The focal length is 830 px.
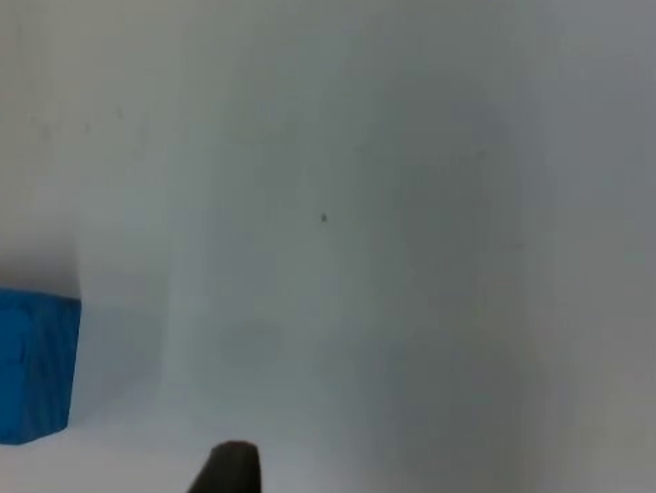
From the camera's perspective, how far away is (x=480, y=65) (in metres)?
0.322

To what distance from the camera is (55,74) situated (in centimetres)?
32.2

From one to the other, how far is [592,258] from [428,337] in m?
0.067

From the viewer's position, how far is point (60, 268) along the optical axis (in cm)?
31.1

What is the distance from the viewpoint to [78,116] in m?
0.320

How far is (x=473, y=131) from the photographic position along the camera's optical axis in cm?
31.9

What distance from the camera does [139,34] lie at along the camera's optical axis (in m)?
0.324

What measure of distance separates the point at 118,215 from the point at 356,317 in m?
0.099

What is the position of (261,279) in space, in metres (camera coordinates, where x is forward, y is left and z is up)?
(0.311, 0.025, -0.012)

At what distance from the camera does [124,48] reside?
1.062 ft

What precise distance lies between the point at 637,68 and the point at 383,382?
0.152m

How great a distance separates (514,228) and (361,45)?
91 mm

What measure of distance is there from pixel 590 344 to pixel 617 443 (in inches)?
1.44

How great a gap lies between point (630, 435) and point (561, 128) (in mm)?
116

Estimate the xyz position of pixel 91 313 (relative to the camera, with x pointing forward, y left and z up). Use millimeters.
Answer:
(309, 89, -25)

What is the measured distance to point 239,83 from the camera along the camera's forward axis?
322 millimetres

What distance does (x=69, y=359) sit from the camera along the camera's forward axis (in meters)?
0.300

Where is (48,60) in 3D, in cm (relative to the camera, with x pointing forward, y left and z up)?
(32.3, 10.9, 7.2)
